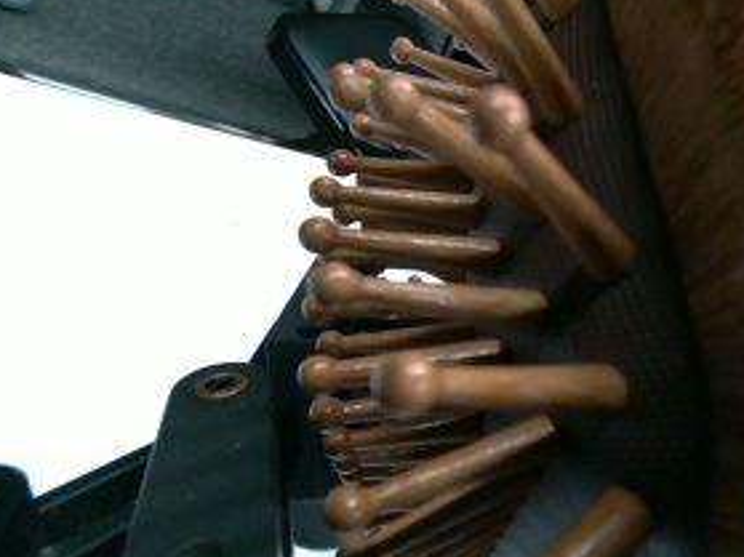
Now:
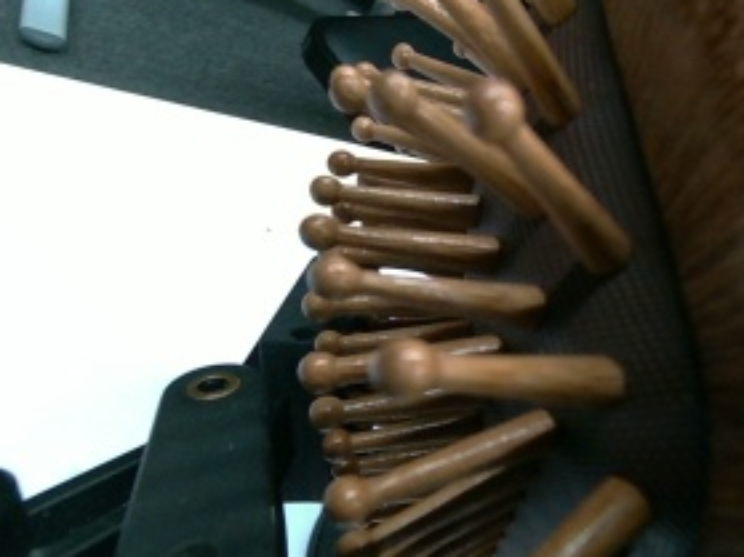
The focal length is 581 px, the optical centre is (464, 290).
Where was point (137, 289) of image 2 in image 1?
[140, 263]
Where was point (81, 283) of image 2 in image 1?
[102, 257]
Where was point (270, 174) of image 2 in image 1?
[237, 178]
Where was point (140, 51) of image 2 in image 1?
[104, 18]
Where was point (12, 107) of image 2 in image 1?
[43, 119]
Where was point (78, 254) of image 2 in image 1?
[99, 236]
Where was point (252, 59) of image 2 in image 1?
[216, 34]
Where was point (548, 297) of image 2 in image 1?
on the gripper
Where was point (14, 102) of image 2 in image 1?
[45, 115]
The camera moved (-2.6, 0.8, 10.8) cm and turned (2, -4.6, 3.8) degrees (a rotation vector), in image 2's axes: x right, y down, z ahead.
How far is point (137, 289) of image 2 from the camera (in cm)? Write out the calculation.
Match in image 1: (140, 263)
Lens distortion: small
Corrected for the turn = (140, 263) rotated by (-2, 4.6, -3.8) degrees = (198, 303)
Shift in x = 198 − 137 = 61 px
Pixels from centre = 198 − 464 = -266 px
Depth = (focal length × move right − pixels from centre × move ahead) ÷ shift = (581 × (-2.6) − (-266) × 10.8) ÷ 61 = (-1510.6 − (-2872.8)) ÷ 61 = 1362.2 ÷ 61 = 22.3 cm
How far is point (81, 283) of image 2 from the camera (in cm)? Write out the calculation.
Match in image 1: (102, 257)
Lens distortion: small
Corrected for the turn = (102, 257) rotated by (-2, 4.6, -3.8) degrees = (163, 300)
Shift in x = 163 − 81 = 82 px
Pixels from centre = 163 − 464 = -301 px
Depth = (focal length × move right − pixels from centre × move ahead) ÷ shift = (581 × (-2.6) − (-301) × 10.8) ÷ 82 = (-1510.6 − (-3250.8)) ÷ 82 = 1740.2 ÷ 82 = 21.2 cm
